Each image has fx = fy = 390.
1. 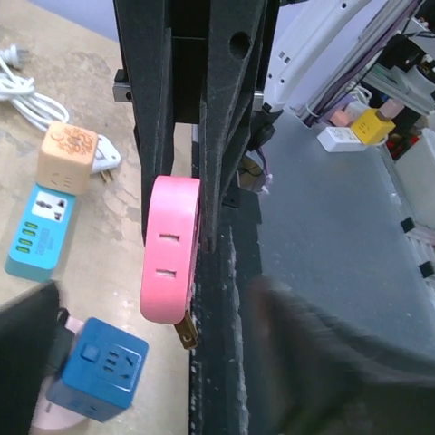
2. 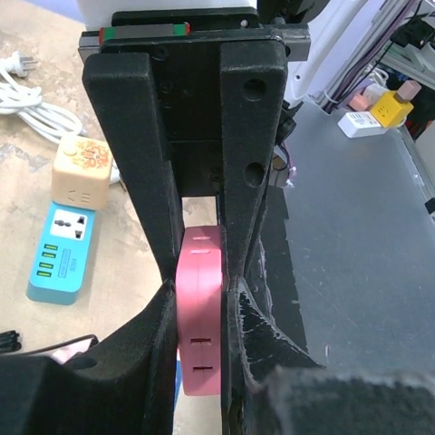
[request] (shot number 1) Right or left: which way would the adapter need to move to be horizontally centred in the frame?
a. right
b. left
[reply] a
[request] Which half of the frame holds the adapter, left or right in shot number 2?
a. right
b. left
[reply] b
